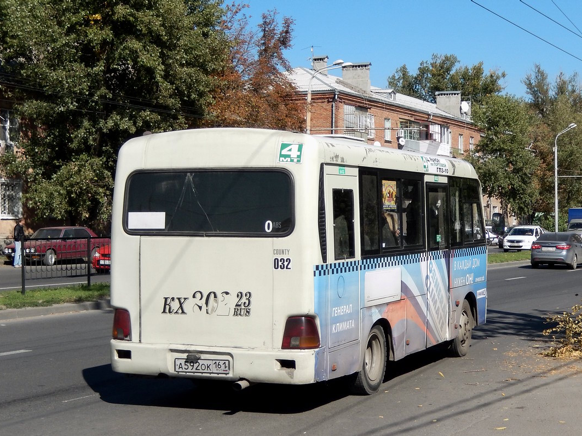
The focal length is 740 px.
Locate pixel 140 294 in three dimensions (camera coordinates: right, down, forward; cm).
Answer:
(-145, 74, 717)

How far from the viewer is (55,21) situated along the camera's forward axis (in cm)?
3079

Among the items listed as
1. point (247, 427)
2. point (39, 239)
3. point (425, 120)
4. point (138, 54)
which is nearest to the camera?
point (247, 427)

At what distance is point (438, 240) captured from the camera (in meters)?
9.75

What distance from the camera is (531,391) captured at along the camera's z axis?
8.26 meters

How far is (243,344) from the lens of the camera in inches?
265

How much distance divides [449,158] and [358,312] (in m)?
3.93

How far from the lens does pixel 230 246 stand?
6882 millimetres

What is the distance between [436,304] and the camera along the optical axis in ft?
31.5

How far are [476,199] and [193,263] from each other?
5.87 metres

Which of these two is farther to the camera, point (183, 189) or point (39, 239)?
point (39, 239)

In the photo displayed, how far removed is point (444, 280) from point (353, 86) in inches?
1807

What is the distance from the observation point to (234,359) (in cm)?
667

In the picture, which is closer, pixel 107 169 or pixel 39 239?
pixel 39 239

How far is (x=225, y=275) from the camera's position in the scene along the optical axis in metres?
6.87

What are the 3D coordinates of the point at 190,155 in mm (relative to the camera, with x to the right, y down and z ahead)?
(-968, -605, 7172)

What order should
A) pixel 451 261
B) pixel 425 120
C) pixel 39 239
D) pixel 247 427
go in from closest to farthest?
pixel 247 427, pixel 451 261, pixel 39 239, pixel 425 120

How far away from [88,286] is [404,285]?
1132 cm

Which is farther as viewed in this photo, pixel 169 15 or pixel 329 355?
pixel 169 15

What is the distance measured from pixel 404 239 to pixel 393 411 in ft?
7.20

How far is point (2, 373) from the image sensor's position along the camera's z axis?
9.03m

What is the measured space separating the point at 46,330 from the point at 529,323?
8914 mm

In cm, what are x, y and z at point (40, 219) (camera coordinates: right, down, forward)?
(-1160, 8, 3461)
